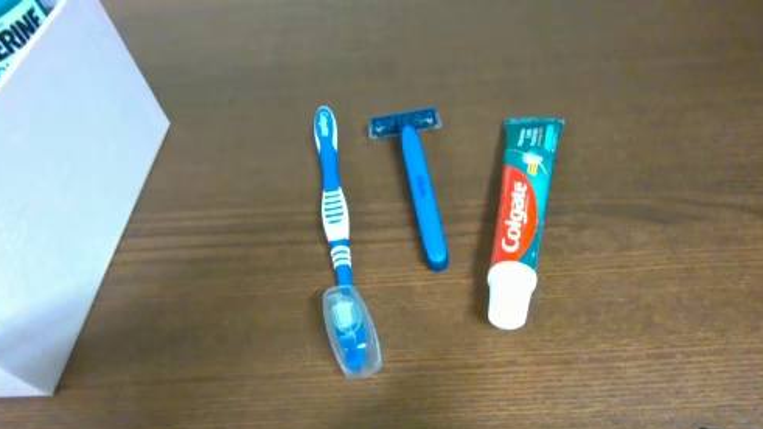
The breadth of the toothpaste tube at (532,131) is about 0.021m.
Seen from the camera, the toothpaste tube at (532,131) lies at a depth of 0.284m.
